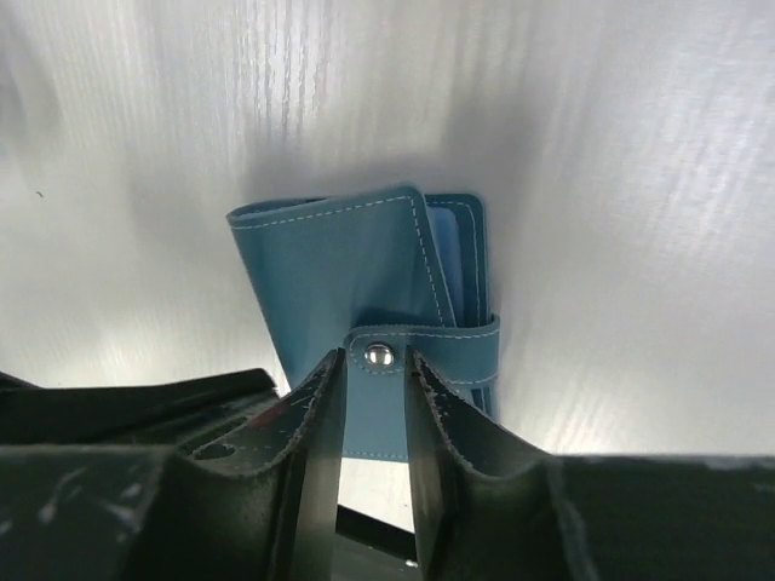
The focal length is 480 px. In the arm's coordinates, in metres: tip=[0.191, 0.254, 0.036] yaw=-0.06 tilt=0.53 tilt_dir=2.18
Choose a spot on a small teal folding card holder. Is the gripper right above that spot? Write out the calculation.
Small teal folding card holder: pixel (369, 272)
Where the gripper would land: (380, 351)
Gap right in the image ≈ -0.005 m
Gap up in the image ≈ 0.026 m
Image right, in the arm's axes = (cos(yaw), sin(yaw)) = (cos(-0.06), sin(-0.06)) = (0.998, -0.060)
Image up, in the arm's axes = (-sin(yaw), cos(yaw)) = (0.060, 0.998)
Move = gap right * image right + gap up * image up = -0.005 * (0.998, -0.060) + 0.026 * (0.060, 0.998) = (-0.003, 0.026) m
Target = tip + move = (0.191, 0.254) + (-0.003, 0.026) = (0.188, 0.280) m
Length of the move = sqrt((-0.003)^2 + 0.026^2) = 0.026 m
Lined up (within 0.02 m)? 0.026 >= 0.02, so no
